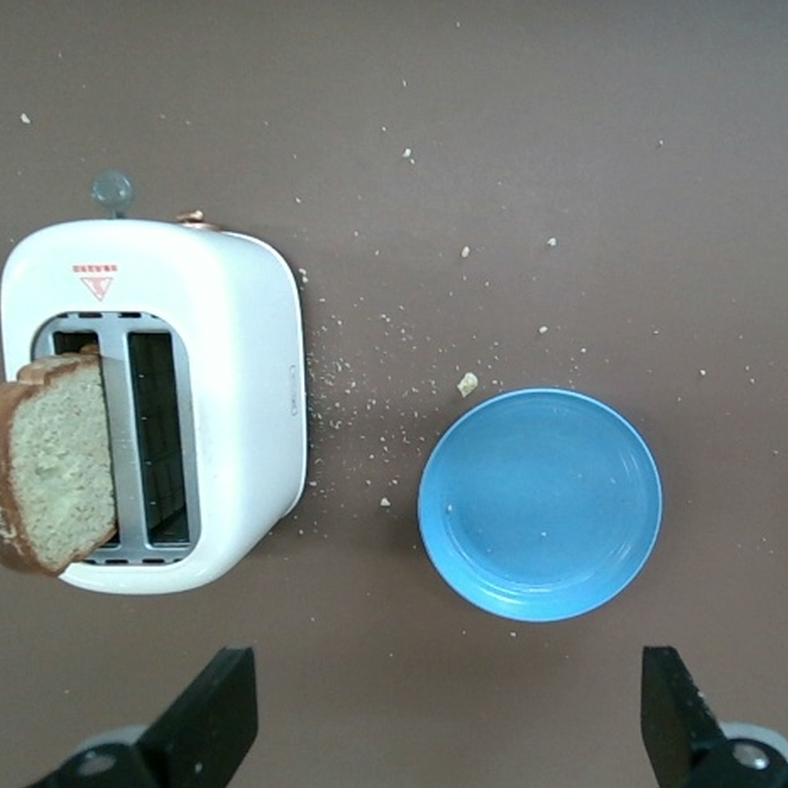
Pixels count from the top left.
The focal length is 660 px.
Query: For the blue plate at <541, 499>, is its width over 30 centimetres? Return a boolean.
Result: False
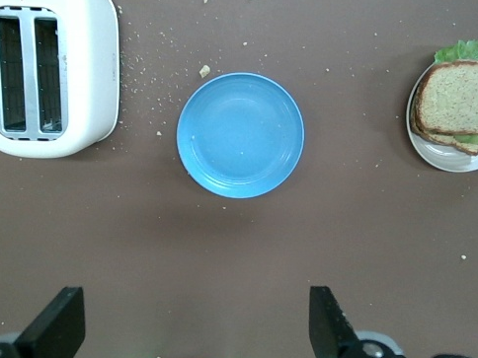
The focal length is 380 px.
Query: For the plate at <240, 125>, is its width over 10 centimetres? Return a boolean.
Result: True
